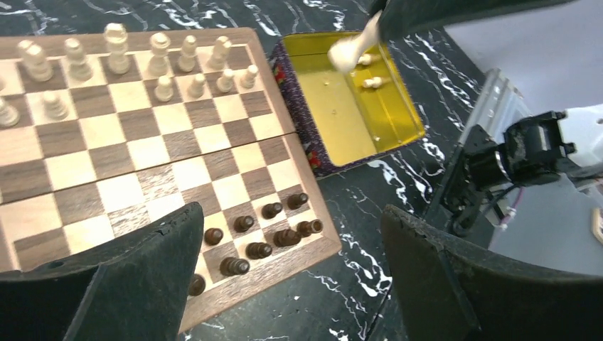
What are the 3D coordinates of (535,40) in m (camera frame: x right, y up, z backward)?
(0.457, 0.254, -0.578)

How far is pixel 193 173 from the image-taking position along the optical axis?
0.293 metres

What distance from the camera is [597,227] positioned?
646 millimetres

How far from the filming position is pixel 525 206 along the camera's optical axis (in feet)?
1.841

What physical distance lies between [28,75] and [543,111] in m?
0.869

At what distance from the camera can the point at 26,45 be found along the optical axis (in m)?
0.230

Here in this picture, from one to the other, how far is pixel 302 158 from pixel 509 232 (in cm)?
41.2

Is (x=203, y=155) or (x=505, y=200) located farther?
(x=505, y=200)

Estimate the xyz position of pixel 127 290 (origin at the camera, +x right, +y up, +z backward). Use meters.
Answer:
(-0.045, -0.031, -0.081)

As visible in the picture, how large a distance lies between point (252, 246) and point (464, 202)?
35.9 centimetres

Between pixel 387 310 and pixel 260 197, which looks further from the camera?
pixel 387 310

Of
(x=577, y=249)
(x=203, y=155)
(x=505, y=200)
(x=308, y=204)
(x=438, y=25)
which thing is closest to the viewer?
(x=438, y=25)

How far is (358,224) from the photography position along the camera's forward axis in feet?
1.279

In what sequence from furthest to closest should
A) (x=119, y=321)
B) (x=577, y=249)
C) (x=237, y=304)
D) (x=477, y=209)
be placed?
(x=577, y=249) → (x=477, y=209) → (x=237, y=304) → (x=119, y=321)

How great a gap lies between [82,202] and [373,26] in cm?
25.2

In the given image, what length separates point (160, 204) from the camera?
0.273m

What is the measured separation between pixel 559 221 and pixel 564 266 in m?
0.089

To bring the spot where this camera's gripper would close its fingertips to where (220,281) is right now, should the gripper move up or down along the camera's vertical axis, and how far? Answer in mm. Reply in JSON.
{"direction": "down", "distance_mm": 80}

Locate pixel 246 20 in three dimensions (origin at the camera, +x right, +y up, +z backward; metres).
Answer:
(-0.066, 0.203, -0.405)

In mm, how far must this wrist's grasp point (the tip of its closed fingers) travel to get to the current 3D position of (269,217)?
164

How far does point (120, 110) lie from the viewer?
281 mm

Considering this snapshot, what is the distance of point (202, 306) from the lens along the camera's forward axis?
0.872 feet

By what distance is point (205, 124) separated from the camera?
1.026 feet

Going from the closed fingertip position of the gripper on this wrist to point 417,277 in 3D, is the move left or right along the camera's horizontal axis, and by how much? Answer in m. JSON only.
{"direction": "right", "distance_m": 0.044}

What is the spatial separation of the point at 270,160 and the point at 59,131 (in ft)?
0.622

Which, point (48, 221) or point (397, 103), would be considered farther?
point (397, 103)

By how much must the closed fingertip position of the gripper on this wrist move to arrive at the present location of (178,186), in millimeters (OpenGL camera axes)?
(-107, 6, -135)
